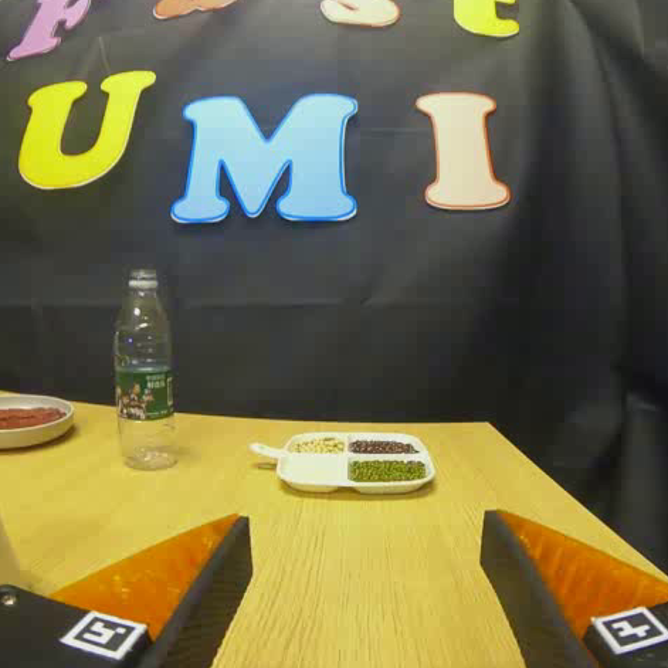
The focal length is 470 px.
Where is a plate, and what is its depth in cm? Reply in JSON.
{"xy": [312, 471], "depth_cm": 41.5}
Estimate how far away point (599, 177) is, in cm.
77.2
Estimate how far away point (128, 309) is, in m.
0.42
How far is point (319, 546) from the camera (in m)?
0.29
